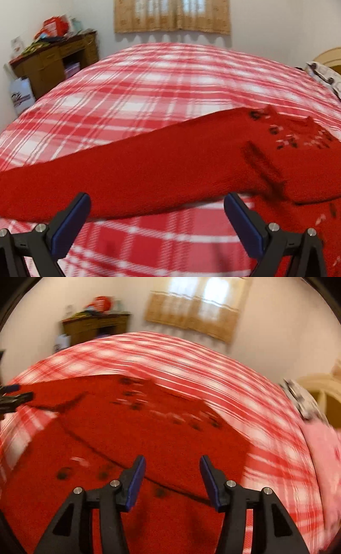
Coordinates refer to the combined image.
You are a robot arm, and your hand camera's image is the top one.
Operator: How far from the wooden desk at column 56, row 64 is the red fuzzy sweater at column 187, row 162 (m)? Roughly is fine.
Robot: Close to 1.79 m.
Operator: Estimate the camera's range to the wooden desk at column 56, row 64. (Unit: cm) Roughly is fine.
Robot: Close to 123 cm.
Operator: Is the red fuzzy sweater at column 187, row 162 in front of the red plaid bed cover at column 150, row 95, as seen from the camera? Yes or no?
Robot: yes
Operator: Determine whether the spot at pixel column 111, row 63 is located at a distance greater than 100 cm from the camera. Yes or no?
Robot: no
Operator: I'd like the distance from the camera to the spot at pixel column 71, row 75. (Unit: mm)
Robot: Depth: 1588 mm.
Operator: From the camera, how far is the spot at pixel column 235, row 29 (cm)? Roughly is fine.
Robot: That's 158 cm.
